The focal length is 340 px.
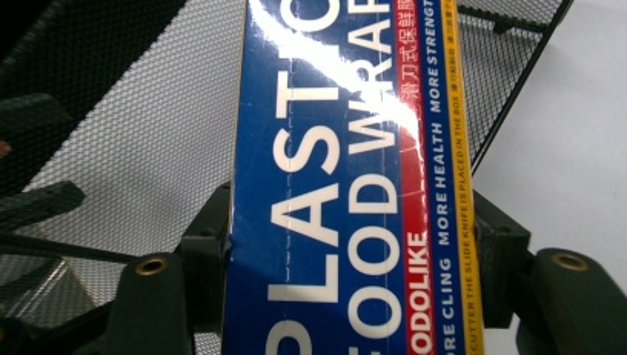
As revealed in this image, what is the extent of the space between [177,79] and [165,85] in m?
0.01

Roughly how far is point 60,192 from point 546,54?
34.1 centimetres

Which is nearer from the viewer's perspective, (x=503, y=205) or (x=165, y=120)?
(x=503, y=205)

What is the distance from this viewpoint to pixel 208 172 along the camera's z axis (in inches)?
11.47

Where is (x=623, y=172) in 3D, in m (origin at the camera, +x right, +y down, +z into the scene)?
(0.187, -0.003, 0.201)

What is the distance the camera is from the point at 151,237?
0.28 metres

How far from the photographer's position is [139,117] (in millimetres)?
337

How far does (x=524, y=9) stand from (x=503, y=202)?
133 mm

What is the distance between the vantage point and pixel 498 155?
22.4 cm

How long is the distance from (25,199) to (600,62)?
14.92 inches

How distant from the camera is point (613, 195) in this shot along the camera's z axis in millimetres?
198

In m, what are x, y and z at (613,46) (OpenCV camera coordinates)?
(0.205, -0.089, 0.228)

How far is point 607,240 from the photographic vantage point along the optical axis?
7.54 inches

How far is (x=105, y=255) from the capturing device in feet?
0.71

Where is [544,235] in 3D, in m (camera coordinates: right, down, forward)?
(0.140, 0.035, 0.201)

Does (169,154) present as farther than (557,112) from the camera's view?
Yes

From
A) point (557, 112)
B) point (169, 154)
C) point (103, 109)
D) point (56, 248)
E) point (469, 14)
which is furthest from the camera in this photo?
point (103, 109)

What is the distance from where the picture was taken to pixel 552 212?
0.670 ft

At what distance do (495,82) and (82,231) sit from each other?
1.219 ft

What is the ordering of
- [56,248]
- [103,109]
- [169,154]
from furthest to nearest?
[103,109], [169,154], [56,248]

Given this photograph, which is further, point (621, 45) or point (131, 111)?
point (131, 111)

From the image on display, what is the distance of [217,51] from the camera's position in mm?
342

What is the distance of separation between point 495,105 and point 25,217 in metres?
0.32
